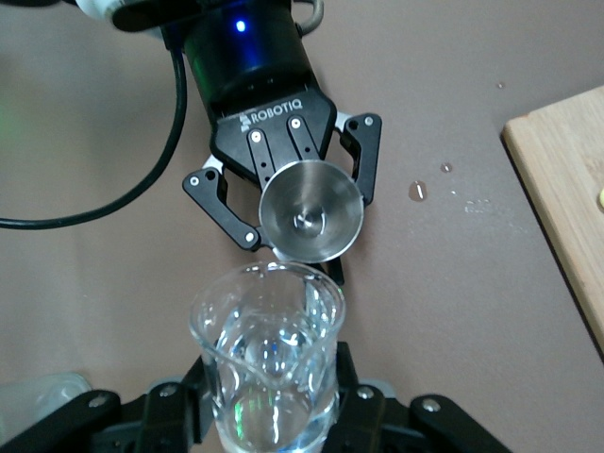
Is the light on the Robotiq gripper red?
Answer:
No, the light is blue.
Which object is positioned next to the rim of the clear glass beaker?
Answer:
A small metal cup is next to the rim of the beaker.
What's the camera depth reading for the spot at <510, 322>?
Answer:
Maybe 262 mm.
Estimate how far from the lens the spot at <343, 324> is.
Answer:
292 mm from the camera.
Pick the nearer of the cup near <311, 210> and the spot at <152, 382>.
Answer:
The closer one is the cup near <311, 210>.
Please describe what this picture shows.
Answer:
A black Robotiq gripper holds a small metal cup near a clear glass beaker held by another gripper, above a brownish-grey surface with a wooden board at the right.
